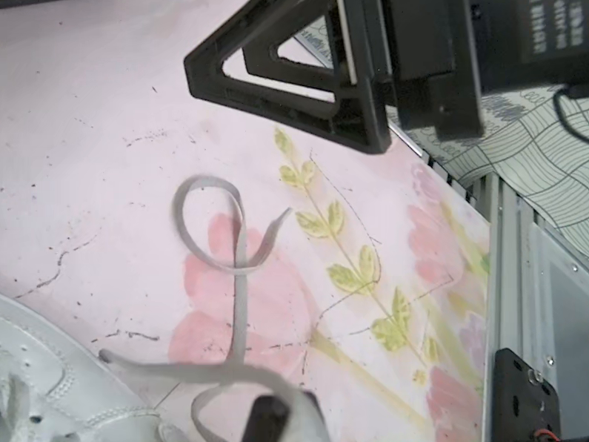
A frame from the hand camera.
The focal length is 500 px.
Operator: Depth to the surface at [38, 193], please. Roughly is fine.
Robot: ~27 cm
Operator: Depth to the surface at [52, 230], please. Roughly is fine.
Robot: ~27 cm
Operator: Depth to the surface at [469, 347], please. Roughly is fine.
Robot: ~45 cm
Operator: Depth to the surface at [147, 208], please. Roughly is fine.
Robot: ~31 cm
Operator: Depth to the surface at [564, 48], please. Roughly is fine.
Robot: ~15 cm
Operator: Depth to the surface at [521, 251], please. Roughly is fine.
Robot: ~56 cm
